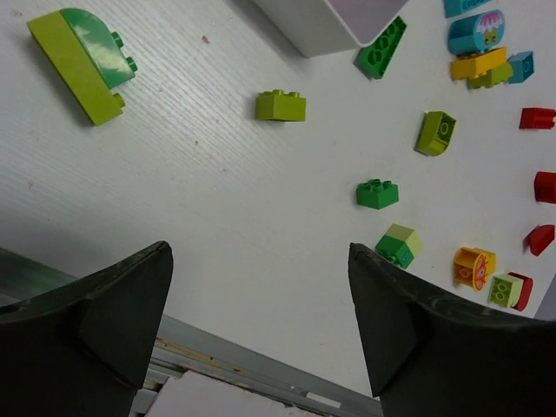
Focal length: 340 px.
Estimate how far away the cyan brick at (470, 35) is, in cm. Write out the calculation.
Actual span ≈ 6.9 cm
Edge pixels: (447, 43), (504, 26)
Apparent span = √((504 - 447)² + (43 - 26)²) = 59 px
Distance from the camera = focal length × actual span / apparent span = 340 × 6.9 / 59 = 39.8 cm
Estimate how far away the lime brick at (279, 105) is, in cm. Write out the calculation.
Actual span ≈ 4.3 cm
Edge pixels: (255, 105), (306, 105)
Apparent span = 306 - 255 = 51 px
Distance from the camera = focal length × actual span / apparent span = 340 × 4.3 / 51 = 28.7 cm
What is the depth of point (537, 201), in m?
0.617
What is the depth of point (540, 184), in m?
0.588
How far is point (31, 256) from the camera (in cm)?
23.9
